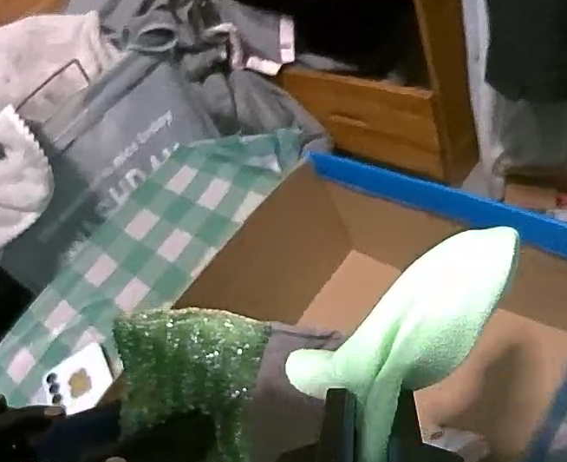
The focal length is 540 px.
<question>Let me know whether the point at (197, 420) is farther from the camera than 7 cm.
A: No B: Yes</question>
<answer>B: Yes</answer>
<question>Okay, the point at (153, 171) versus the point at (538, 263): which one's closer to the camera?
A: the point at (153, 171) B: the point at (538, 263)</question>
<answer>B: the point at (538, 263)</answer>
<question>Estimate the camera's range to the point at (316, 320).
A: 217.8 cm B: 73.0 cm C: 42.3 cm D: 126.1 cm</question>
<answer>C: 42.3 cm</answer>
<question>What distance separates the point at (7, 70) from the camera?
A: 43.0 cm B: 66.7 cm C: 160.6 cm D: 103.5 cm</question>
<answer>B: 66.7 cm</answer>
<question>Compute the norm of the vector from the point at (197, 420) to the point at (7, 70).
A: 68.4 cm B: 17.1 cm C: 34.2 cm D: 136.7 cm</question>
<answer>A: 68.4 cm</answer>
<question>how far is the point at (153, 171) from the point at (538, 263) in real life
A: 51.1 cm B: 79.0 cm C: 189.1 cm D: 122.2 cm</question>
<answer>A: 51.1 cm</answer>
